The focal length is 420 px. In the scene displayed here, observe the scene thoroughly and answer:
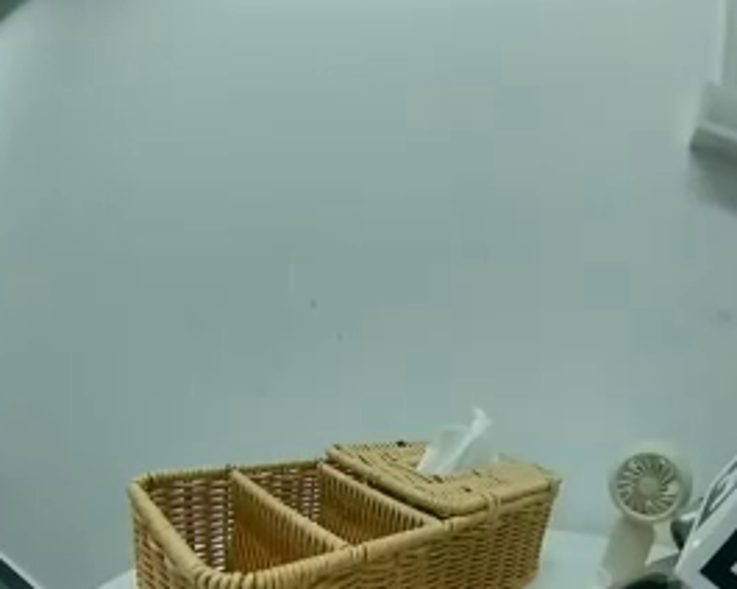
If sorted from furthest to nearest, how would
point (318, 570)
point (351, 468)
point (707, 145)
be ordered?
point (707, 145), point (351, 468), point (318, 570)

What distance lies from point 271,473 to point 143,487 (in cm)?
8.2

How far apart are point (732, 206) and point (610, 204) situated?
0.170 m

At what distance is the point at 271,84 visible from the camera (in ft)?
2.717

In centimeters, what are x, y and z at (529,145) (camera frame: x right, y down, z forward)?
(21.4, -22.1, 58.9)

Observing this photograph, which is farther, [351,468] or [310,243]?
[310,243]

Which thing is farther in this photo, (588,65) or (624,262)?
(588,65)

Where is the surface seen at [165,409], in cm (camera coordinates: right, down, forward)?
(-39.3, 19.5, 79.1)

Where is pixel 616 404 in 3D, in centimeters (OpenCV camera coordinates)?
(31.1, 12.5, 46.0)

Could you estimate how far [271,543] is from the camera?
0.679ft

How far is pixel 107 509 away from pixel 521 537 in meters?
0.919

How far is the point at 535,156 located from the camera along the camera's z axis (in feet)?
1.909

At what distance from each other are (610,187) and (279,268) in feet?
1.663

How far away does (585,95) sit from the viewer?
57.2cm

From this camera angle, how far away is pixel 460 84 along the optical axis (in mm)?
659

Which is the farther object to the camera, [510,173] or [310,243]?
[310,243]

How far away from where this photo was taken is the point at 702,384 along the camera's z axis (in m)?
0.418

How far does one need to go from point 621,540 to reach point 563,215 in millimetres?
425

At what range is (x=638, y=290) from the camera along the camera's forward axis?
1.582ft

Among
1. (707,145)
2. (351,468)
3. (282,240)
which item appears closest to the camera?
(351,468)

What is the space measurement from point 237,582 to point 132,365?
83.8 cm

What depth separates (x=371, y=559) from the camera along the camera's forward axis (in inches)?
6.52

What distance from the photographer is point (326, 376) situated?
643mm
